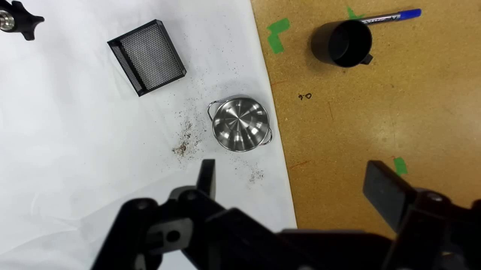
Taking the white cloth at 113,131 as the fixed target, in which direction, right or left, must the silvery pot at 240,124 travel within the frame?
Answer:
left
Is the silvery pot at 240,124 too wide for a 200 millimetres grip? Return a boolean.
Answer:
False
